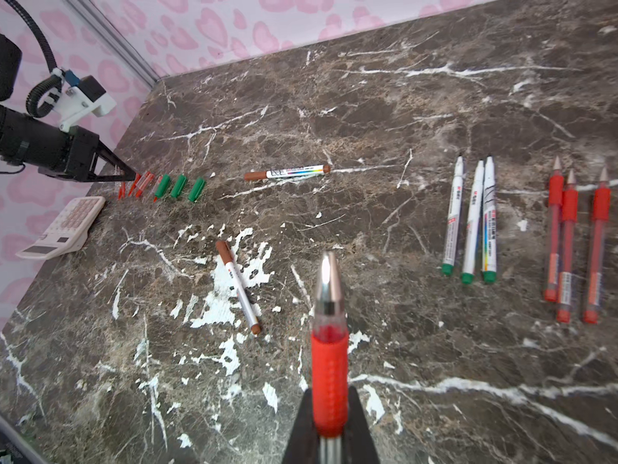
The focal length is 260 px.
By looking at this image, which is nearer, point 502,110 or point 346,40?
point 502,110

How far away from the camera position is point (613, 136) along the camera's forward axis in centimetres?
23.1

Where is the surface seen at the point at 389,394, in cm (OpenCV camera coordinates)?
(7.3, 13.6, 22.8)

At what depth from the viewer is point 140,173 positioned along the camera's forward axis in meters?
0.567

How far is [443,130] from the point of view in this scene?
12.22 inches

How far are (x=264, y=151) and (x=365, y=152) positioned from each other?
175 mm

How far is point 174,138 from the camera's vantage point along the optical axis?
569 millimetres

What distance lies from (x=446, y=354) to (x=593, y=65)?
0.337 metres

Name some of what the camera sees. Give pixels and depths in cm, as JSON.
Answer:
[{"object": "red pen", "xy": [329, 362], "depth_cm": 6.8}]

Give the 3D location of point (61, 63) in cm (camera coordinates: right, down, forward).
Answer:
(-56.1, -36.1, 63.6)

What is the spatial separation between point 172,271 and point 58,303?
26.3cm

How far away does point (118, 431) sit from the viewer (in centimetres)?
33.2

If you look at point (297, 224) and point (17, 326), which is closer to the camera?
point (297, 224)

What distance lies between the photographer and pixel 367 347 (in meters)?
0.251

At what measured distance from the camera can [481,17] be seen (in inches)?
14.18

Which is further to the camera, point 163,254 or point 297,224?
point 163,254

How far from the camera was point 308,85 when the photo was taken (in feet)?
1.500

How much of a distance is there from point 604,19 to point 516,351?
1.249 feet
